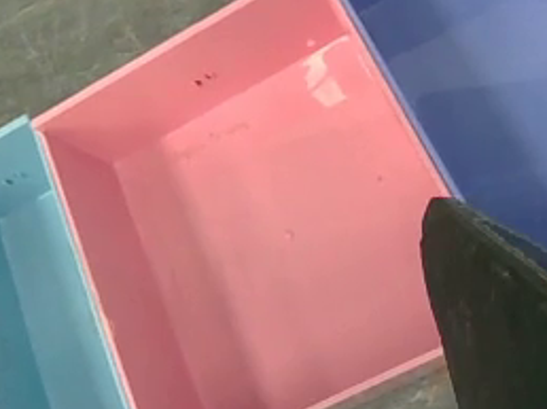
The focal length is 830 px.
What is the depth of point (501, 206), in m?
0.36
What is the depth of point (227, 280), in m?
0.40
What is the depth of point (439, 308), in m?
0.14
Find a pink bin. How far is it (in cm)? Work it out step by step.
Pixel: (255, 204)
Edge pixels: (92, 287), (416, 138)
Size in the image = sqrt((416 - 92)^2 + (287 - 138)^2) = 357 px
Real size ≈ 16.3 cm
Depth = focal length * real size / size in the image = 830 * 16.3 / 357 = 37.9 cm
